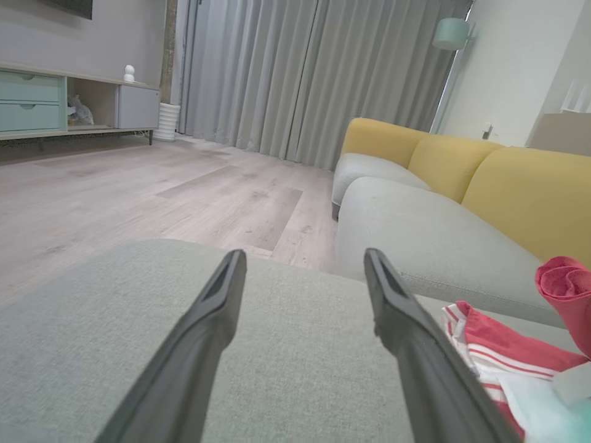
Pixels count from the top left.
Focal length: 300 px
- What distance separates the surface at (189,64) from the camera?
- Approx. 3.52 m.
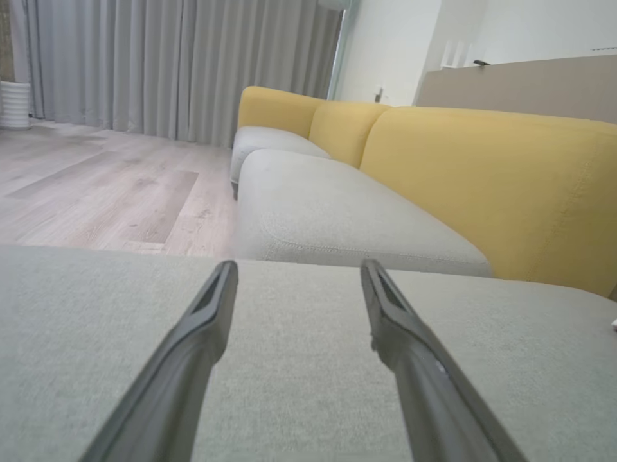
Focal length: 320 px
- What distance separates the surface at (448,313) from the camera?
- Approx. 0.36 m.
